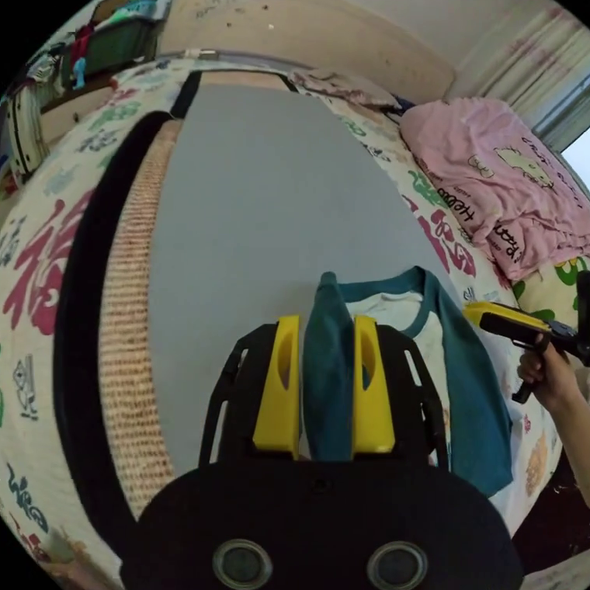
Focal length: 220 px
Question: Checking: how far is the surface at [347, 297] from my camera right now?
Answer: roughly 29.1cm

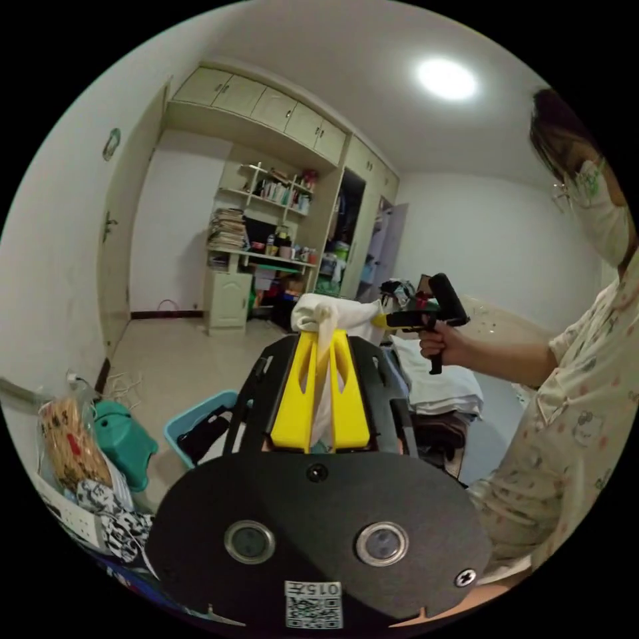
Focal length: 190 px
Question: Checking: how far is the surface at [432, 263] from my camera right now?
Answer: roughly 304.0cm

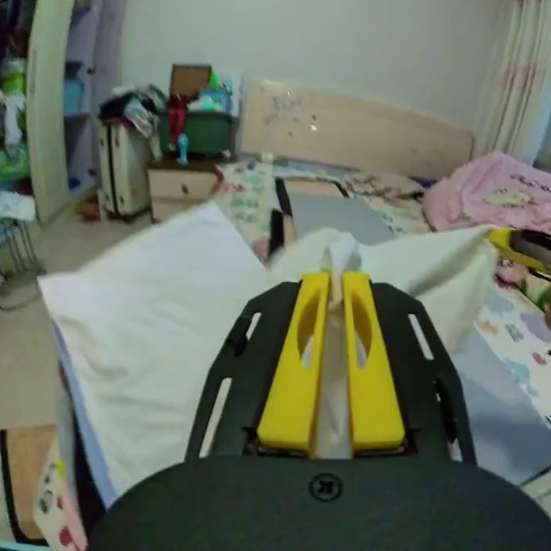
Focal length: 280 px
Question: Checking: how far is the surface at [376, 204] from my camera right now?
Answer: roughly 182.9cm

